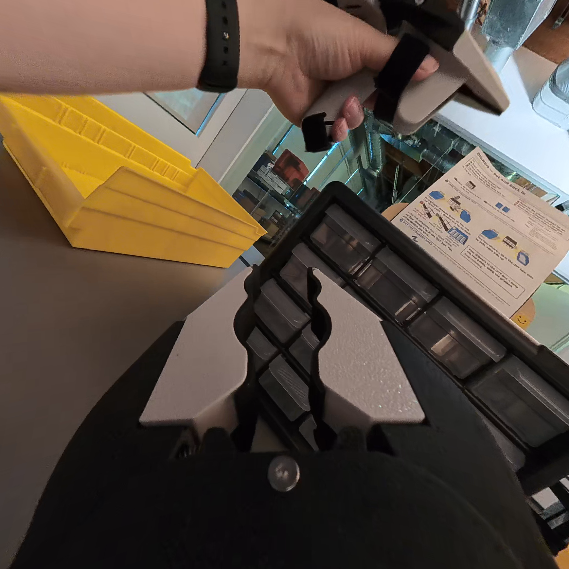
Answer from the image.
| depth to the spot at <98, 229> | 10.4 inches. |
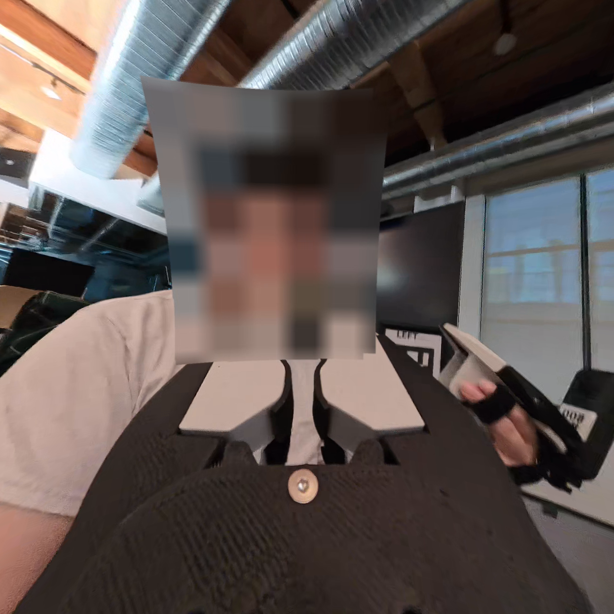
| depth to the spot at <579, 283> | 85.6 inches. |
